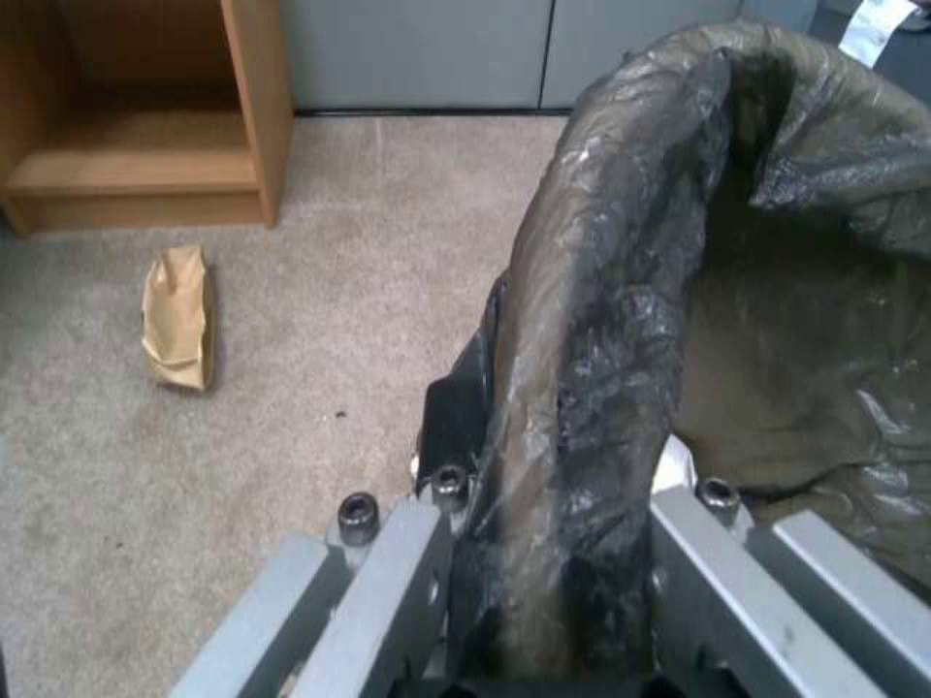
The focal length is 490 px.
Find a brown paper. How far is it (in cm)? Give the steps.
Pixel: (177, 316)
Endpoints: (178, 247), (178, 386)
Size in the image = 386 - 247 = 139 px
Real size ~ 19.4 cm
Depth = focal length * real size / size in the image = 490 * 19.4 / 139 = 68.4 cm
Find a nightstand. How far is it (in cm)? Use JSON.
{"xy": [144, 175], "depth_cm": 81.3}
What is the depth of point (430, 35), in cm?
103.9
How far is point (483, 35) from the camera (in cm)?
105.3
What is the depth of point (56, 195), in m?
0.783
